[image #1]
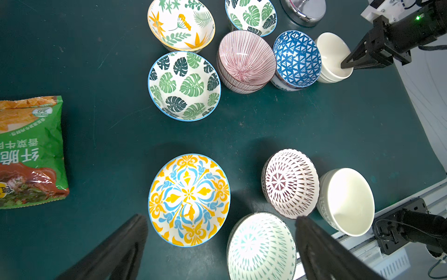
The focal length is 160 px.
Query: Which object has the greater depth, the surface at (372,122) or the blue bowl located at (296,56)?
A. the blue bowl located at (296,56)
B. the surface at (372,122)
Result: B
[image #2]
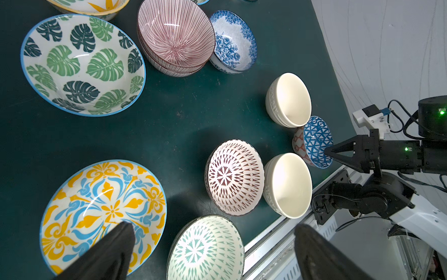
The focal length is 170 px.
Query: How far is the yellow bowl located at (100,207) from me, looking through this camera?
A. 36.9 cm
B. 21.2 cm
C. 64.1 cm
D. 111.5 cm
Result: B
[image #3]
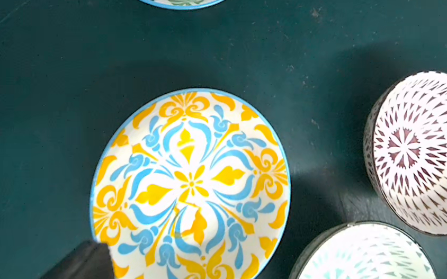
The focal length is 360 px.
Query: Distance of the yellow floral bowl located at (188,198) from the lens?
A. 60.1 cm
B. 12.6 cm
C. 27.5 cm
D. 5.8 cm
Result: C
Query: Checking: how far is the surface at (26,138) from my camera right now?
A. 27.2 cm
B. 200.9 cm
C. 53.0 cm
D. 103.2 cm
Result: A
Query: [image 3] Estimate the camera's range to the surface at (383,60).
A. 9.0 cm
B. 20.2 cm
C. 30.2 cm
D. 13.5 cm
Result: C
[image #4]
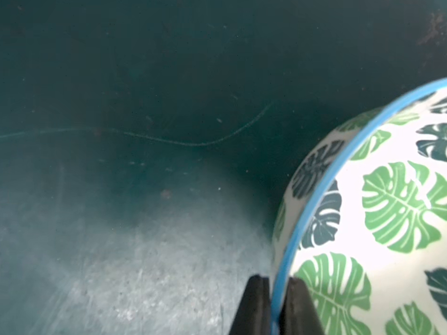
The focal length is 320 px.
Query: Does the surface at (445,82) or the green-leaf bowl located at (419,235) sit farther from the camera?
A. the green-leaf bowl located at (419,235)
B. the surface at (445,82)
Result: A
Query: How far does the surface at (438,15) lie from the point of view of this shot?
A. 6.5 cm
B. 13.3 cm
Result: B
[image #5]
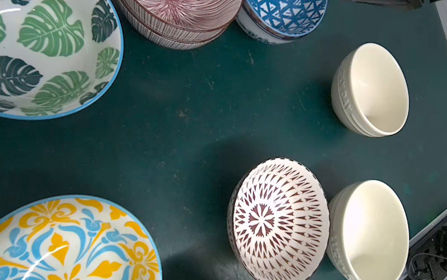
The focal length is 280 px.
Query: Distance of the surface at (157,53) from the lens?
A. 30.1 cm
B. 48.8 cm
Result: A
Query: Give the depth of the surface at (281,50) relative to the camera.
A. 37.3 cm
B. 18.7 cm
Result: A
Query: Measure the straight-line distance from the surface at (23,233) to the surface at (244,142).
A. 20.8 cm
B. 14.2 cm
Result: A
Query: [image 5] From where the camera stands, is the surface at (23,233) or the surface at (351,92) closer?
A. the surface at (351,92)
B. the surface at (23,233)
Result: B
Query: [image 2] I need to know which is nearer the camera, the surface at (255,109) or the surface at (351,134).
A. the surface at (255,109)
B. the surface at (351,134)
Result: A
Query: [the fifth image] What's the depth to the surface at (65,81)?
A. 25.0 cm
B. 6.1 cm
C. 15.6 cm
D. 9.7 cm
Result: A
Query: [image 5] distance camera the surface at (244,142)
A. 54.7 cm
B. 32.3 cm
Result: B
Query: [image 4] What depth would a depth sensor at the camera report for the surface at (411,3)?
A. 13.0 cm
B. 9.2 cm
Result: A
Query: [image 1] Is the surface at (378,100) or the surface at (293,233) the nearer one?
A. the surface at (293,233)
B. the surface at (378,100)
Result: A
